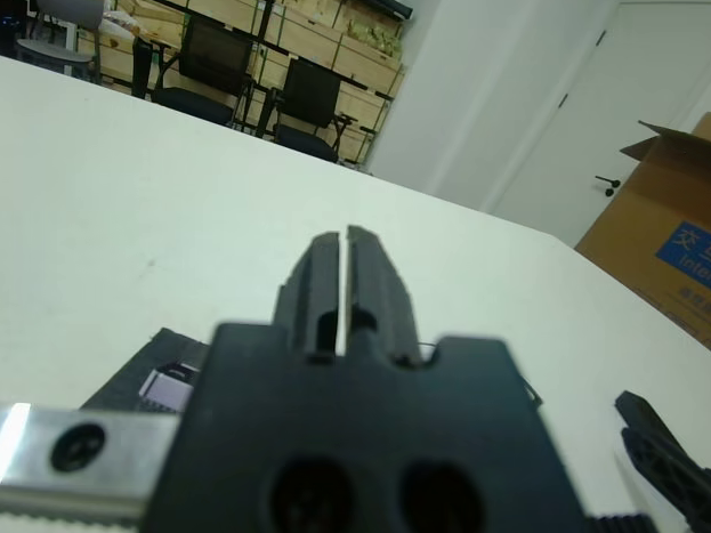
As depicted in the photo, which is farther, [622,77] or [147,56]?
[622,77]

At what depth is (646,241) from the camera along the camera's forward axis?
5.392 ft

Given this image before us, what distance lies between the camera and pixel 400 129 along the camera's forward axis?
314.3cm

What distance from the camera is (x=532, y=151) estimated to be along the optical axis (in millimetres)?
3005

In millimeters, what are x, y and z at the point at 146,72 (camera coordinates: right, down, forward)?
(-1265, -1178, 1971)

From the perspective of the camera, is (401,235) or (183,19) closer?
(401,235)

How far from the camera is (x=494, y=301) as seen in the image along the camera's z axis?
417 mm

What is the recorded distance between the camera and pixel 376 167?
3.304 meters

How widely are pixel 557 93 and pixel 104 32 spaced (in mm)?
3459

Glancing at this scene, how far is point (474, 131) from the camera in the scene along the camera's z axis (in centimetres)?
310.6

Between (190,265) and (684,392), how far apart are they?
56.6cm

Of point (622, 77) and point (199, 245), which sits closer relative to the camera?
point (199, 245)

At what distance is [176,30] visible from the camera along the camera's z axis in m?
2.526

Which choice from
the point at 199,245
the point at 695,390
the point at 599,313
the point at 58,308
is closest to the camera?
the point at 58,308

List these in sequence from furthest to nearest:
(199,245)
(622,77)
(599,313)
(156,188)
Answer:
(622,77) → (599,313) → (156,188) → (199,245)

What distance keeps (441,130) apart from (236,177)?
307.0 centimetres

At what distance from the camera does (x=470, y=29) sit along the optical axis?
108.68 inches

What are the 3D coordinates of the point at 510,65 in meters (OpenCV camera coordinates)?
(1.284, -1.668, 2.855)

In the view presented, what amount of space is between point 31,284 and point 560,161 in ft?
10.359

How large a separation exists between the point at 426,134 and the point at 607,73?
4.436 feet

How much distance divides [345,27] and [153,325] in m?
3.680

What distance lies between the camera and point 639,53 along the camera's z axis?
2.270 meters

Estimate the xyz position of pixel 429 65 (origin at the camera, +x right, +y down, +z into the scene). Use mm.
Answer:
(627, -1706, 2896)
